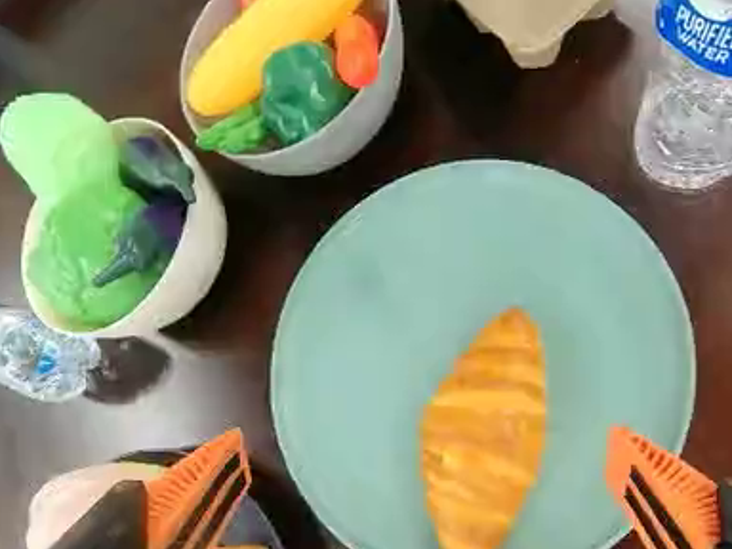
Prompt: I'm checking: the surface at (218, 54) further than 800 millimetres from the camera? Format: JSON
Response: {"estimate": false}

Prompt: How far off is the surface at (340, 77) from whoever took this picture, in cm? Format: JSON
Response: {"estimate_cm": 30.1}

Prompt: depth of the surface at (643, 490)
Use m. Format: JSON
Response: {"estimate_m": 0.131}

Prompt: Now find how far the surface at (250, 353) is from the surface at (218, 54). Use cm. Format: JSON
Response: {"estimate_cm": 20.3}

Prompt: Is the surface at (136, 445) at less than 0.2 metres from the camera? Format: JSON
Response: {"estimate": false}

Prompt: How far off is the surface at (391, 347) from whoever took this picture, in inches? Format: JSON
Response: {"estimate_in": 11.6}

